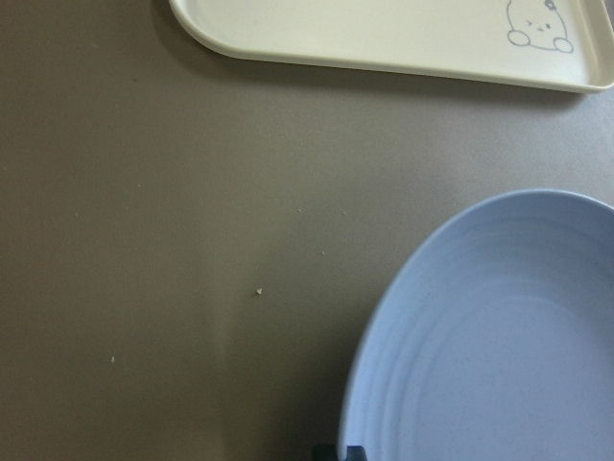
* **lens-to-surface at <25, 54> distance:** 7.5 in.
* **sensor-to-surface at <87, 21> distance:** 8.0 in.
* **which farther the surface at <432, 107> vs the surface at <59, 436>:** The surface at <432, 107>.
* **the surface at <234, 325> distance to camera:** 7.6 in.
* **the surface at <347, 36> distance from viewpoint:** 9.9 in.
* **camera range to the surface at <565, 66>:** 12.1 in.
